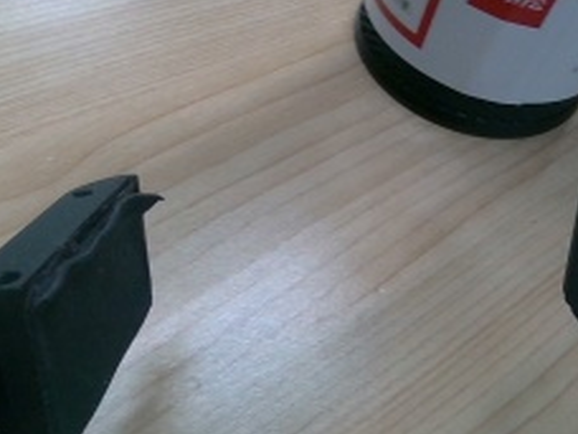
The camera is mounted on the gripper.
What distance separates the black pot near x=536, y=13 from point x=84, y=379, in centimeters? Round it.
=> Approximately 13 centimeters
Need depth of the black pot near x=536, y=13 from the camera. (Unit: centimeters) Round it.
=> Approximately 13 centimeters
State how much farther from the camera point x=531, y=255 is than point x=272, y=412. (Unit: centimeters) Round it.
=> Approximately 3 centimeters
Tell me how far it is between point x=531, y=255 and point x=353, y=247. (Unit: centimeters) Round it.
=> Approximately 5 centimeters
Does point x=490, y=321 appear closer to the camera than point x=328, y=87 in this picture? (Y/N)
=> Y
